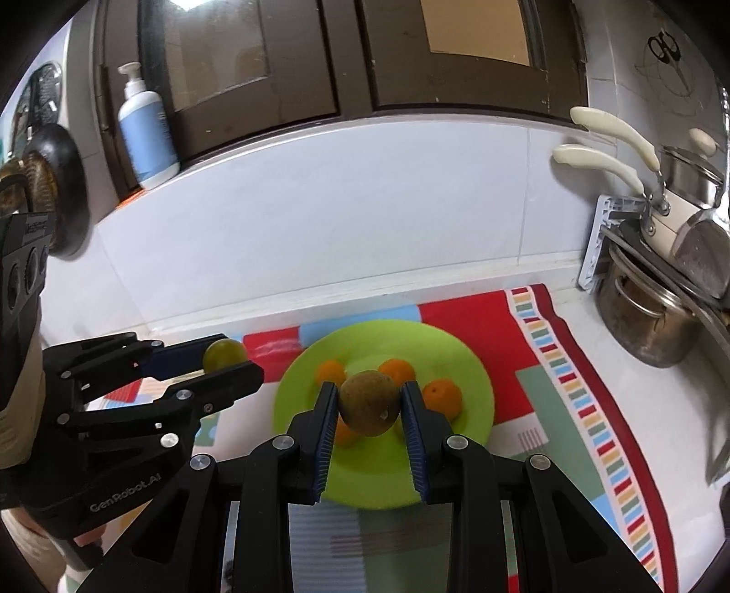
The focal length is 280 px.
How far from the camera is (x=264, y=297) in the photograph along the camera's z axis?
0.34 metres

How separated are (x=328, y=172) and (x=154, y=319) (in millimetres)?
341

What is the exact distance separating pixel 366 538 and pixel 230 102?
0.47m

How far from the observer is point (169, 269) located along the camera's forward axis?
0.30 meters

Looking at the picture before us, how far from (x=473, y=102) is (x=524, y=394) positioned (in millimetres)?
351

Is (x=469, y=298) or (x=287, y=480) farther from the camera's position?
(x=469, y=298)

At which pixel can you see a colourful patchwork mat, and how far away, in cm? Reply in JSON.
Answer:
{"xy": [570, 388], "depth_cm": 24.0}

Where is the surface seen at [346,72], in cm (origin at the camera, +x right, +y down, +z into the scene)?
(-2.7, -27.8, 23.5)

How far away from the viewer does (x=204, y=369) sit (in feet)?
0.43

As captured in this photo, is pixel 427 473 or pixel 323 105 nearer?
pixel 427 473

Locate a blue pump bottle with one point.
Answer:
(146, 132)

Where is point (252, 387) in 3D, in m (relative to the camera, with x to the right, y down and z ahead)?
(-0.057, 0.036, 0.125)

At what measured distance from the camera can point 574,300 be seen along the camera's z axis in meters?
0.34

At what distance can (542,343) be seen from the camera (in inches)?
11.57

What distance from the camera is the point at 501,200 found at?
0.956ft

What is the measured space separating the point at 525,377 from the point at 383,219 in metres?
0.23

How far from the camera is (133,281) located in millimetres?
298

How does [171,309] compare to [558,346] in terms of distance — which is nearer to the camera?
[558,346]

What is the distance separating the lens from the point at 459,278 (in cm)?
34.4

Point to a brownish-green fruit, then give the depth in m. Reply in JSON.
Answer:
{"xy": [368, 404], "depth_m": 0.108}
